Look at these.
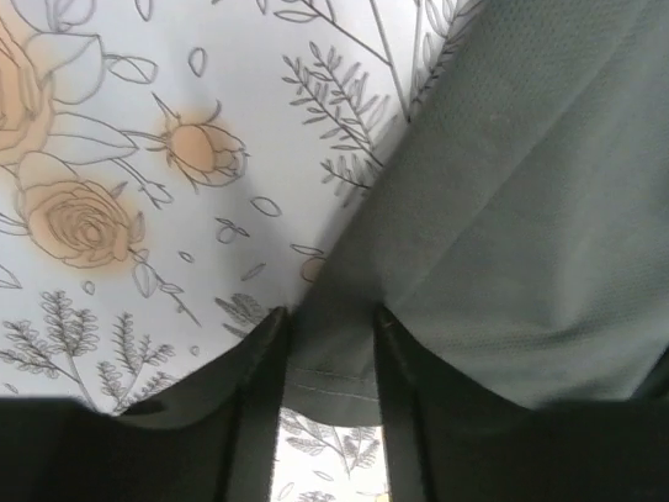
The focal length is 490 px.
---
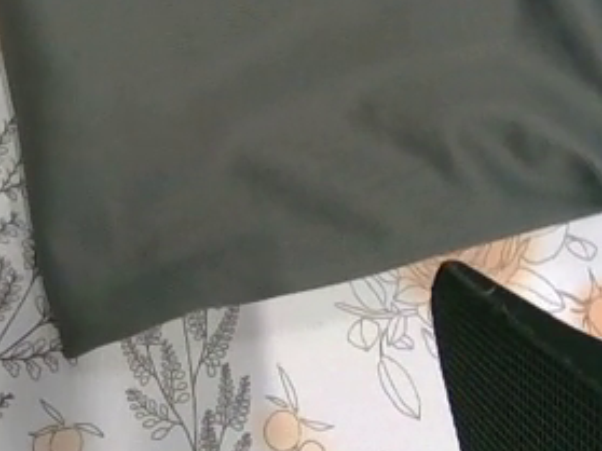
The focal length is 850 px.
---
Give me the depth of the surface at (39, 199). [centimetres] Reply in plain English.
Approximately 21.8 cm.
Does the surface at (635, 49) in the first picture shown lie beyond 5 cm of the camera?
yes
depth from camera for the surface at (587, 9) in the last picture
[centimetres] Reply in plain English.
Approximately 23.5 cm.
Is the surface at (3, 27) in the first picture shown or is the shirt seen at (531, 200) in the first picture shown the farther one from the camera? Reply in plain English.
Looks like the shirt seen at (531, 200) in the first picture shown.
